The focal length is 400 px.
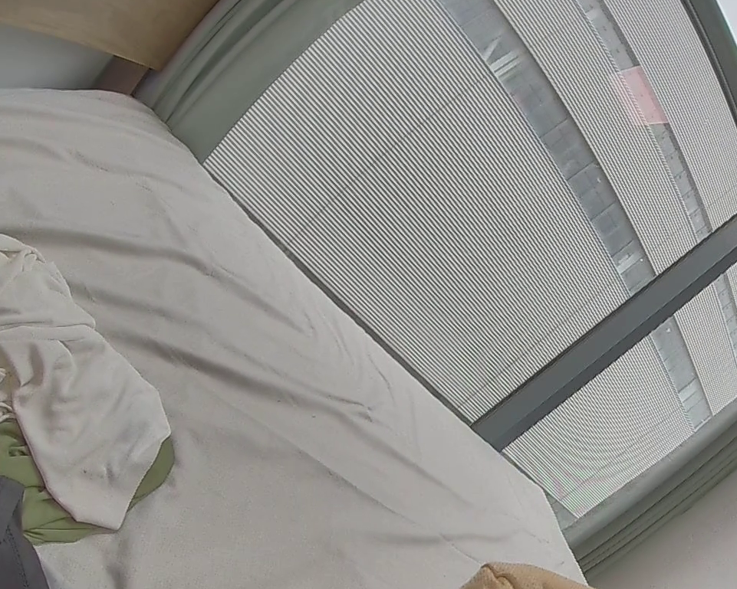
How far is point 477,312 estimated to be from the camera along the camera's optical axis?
53.07 inches

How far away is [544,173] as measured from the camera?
4.001ft

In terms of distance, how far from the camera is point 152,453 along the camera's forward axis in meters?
0.346

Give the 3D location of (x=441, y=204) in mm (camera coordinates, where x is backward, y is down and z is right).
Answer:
(-1249, -284, 216)

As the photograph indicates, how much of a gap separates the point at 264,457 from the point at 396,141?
991 millimetres

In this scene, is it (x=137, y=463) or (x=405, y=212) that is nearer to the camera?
(x=137, y=463)

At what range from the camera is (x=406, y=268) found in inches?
51.22

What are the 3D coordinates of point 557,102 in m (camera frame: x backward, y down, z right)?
(-1.155, -0.647, 0.552)

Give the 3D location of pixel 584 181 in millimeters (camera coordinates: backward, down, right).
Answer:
(-1222, -417, 696)

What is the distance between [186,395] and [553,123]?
4.103 feet

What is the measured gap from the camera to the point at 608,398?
1.340 meters

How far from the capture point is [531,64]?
3.699 feet

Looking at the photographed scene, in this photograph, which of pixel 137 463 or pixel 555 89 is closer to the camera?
pixel 137 463

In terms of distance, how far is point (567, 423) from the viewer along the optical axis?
137.3 cm

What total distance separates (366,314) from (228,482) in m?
0.945

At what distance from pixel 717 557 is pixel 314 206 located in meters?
2.262

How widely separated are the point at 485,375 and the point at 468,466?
48.6 centimetres

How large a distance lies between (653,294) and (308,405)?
134.8 centimetres

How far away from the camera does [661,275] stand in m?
1.304

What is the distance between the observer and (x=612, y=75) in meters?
1.116
